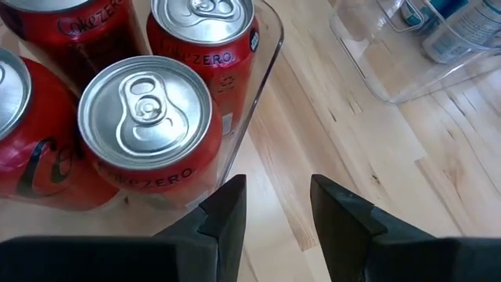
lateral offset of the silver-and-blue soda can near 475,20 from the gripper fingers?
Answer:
I'd say 22.4 cm right.
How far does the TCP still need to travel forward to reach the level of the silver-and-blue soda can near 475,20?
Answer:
About 20.2 cm along the axis.
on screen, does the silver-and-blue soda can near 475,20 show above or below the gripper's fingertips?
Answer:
In the image, the silver-and-blue soda can near 475,20 is above the gripper's fingertips.
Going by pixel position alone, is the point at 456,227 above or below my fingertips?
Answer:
In the picture, the point at 456,227 is below the fingertips.
